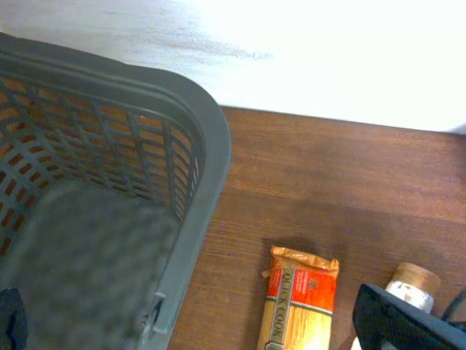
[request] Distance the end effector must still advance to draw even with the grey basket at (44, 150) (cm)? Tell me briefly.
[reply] 34.3 centimeters ahead.
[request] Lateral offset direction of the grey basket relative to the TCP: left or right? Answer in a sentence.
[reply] That's left.
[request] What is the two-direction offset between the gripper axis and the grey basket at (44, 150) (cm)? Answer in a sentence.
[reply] Go 19.4 centimeters to the left and 7.8 centimeters down.
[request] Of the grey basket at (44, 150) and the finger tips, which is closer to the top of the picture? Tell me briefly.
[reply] The grey basket at (44, 150) is closer to the top edge than the finger tips.
